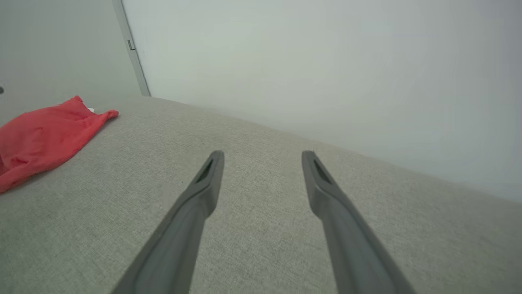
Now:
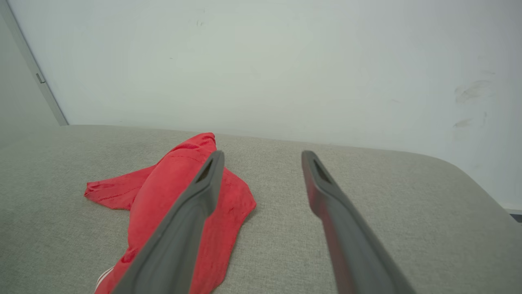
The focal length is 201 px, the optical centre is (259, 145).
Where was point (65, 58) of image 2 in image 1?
[156, 26]
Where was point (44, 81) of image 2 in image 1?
[134, 49]
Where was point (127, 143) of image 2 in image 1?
[202, 132]
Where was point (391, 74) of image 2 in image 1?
out of view
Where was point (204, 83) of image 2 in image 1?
[299, 70]
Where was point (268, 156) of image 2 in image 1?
[396, 198]
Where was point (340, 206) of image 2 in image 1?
on the gripper
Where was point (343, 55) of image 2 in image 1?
out of view
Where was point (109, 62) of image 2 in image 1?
[197, 34]
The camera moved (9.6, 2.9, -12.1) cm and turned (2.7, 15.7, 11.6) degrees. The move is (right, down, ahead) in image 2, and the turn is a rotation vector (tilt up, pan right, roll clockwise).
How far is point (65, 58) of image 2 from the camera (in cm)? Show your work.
Same point in image 1: (156, 26)
Lens distortion: too large to triangulate
Estimated depth: about 65.9 cm
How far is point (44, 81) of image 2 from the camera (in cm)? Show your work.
Same point in image 1: (134, 49)
Lens distortion: too large to triangulate
Estimated depth: about 71.5 cm
